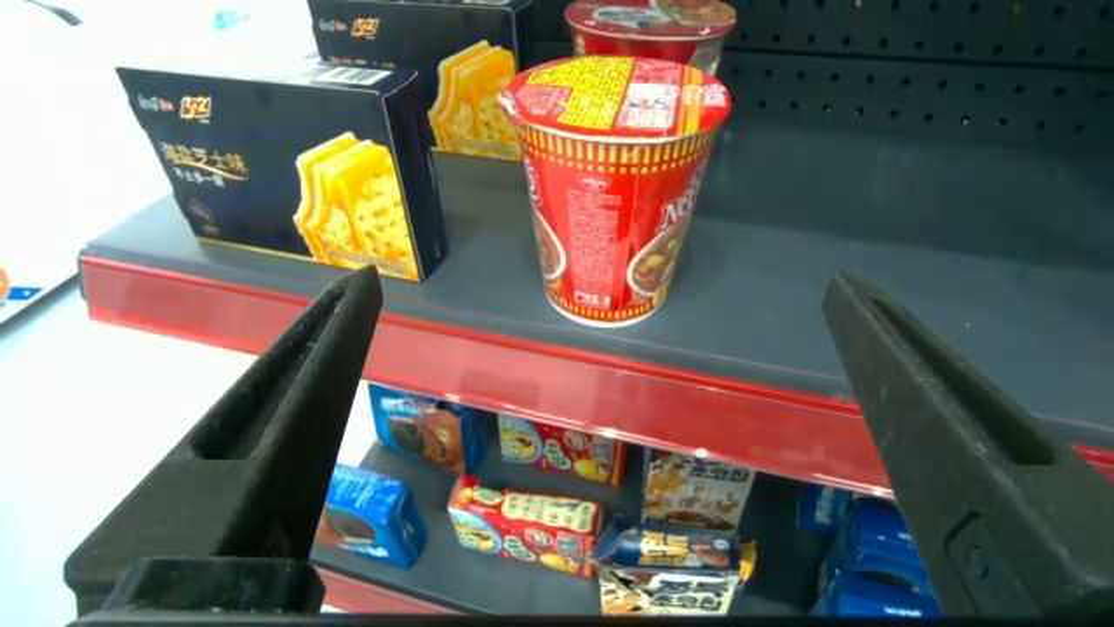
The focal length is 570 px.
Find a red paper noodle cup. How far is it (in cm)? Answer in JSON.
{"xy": [613, 183], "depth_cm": 21.2}
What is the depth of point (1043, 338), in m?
0.26
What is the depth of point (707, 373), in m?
0.25
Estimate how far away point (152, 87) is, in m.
0.27
